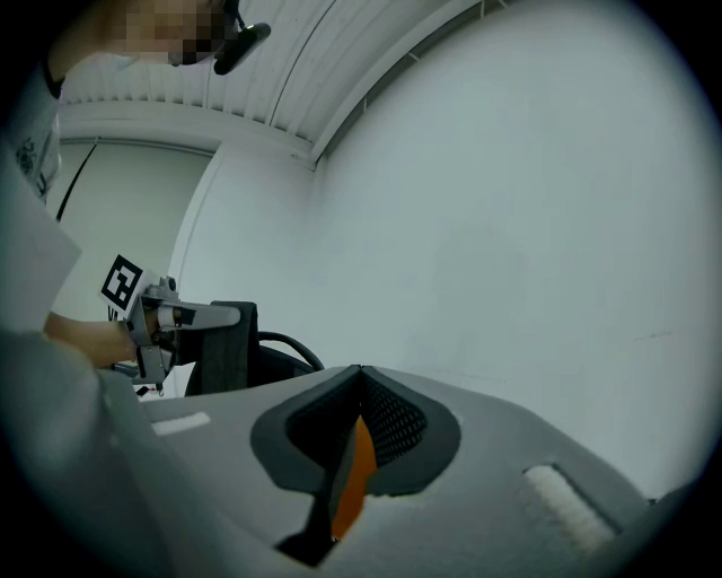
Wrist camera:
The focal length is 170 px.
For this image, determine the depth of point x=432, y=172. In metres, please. It's roughly 0.502 metres from the lens.
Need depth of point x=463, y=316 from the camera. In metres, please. Close to 0.379 metres.
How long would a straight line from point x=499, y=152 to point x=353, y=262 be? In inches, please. ~26.9 inches
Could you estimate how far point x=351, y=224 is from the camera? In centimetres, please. Close to 87.8 centimetres.
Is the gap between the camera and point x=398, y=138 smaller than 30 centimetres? Nope
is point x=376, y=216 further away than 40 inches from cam Nope
